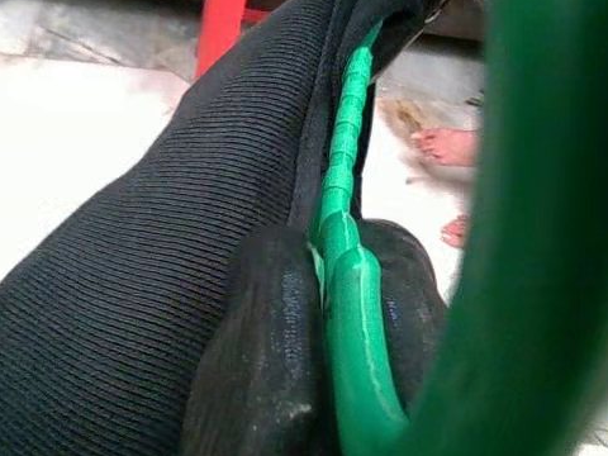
Which is closer: the surface at x=346, y=215, the surface at x=127, y=24? Reply in plain English.

The surface at x=346, y=215 and the surface at x=127, y=24 differ in depth, and the closer of them is the surface at x=346, y=215.

Please give distance of the surface at x=34, y=414 from the surface at x=578, y=290. Reply in plain English.

The distance of the surface at x=34, y=414 from the surface at x=578, y=290 is about 3.2 inches.

Tell which is farther away: the surface at x=34, y=414 or the surface at x=285, y=47. Reply in plain English.

Between the surface at x=34, y=414 and the surface at x=285, y=47, the more distant from the lens is the surface at x=285, y=47.

Is it the case that the surface at x=48, y=284 is closer to the camera than the surface at x=578, y=290?

No.

Measure the surface at x=127, y=24 to the surface at x=418, y=341, straight line. Reply in plain English.

distance from the surface at x=127, y=24 to the surface at x=418, y=341 is roughly 49.5 inches

Say the depth of the surface at x=418, y=341. Reply in plain English.

The surface at x=418, y=341 appears at a camera distance of 2.4 inches.

Estimate the distance that separates the surface at x=285, y=47 and the surface at x=346, y=215. Reply in plain English.

Measured point to point, the surface at x=285, y=47 and the surface at x=346, y=215 are 2.5 inches apart.

